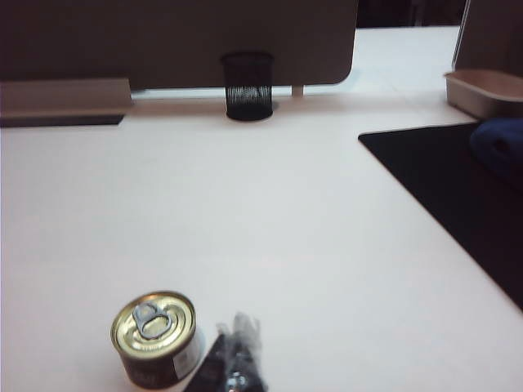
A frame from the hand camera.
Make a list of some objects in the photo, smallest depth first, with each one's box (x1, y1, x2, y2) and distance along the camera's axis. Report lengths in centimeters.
- small tin can: [110, 292, 200, 389], 23.4 cm
- dark blue cloth: [470, 118, 523, 192], 45.9 cm
- black mat: [359, 123, 523, 310], 48.8 cm
- beige plastic tray: [445, 69, 523, 118], 59.2 cm
- black mesh pen holder: [221, 52, 273, 121], 60.6 cm
- dark desk divider panel: [0, 0, 357, 90], 68.6 cm

